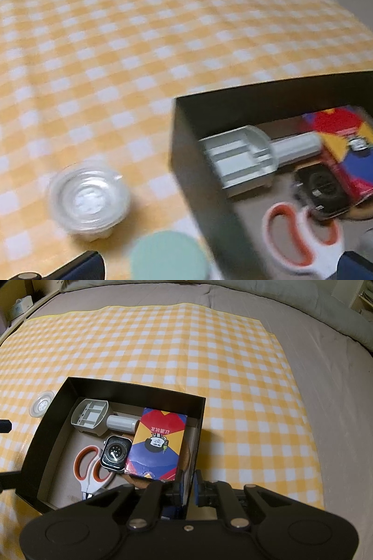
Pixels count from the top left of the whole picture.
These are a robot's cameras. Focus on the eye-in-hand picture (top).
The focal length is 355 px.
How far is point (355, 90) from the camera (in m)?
0.31
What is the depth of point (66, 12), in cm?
40.1
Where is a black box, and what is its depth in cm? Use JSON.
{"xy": [203, 182], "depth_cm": 21.5}
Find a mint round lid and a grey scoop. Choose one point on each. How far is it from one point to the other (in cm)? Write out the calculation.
Mint round lid: pixel (169, 268), depth ≈ 21.5 cm
Grey scoop: pixel (245, 157), depth ≈ 27.2 cm
Gap in the image plane ≈ 8.8 cm
Depth gap = 27.2 - 21.5 = 5.7 cm
Total distance = sqrt(gap in the image plane^2 + depth gap^2) = sqrt(8.8^2 + 5.7^2) = 10.5 cm
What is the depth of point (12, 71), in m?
0.32
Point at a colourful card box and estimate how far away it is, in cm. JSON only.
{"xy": [358, 153], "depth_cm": 28.2}
